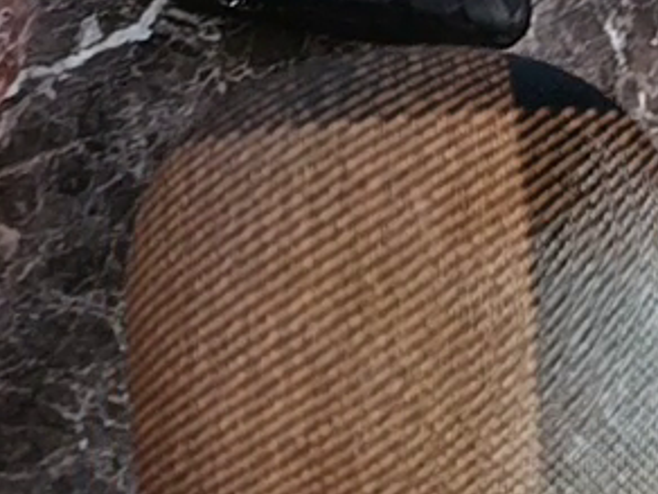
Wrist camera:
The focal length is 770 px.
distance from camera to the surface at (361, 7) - 26.0 cm
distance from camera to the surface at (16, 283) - 20.4 cm
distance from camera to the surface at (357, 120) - 6.8 cm
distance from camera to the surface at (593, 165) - 6.8 cm
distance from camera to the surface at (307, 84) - 7.1 cm
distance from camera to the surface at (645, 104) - 36.7 cm
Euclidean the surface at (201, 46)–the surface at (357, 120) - 20.3 cm
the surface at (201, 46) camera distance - 25.8 cm
